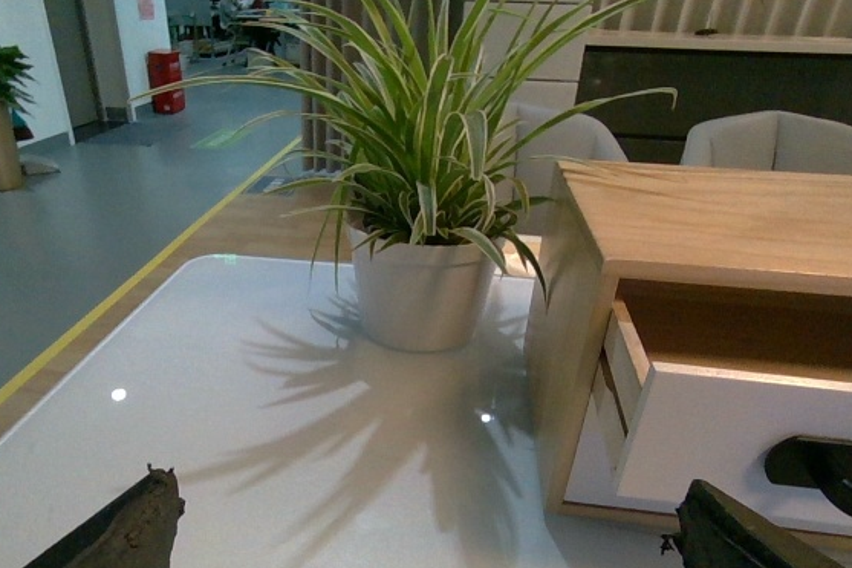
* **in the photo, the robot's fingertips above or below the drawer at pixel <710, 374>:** below
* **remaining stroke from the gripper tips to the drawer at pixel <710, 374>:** 16 centimetres
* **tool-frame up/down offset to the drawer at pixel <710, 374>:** down: 7 centimetres
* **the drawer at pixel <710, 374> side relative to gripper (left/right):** right
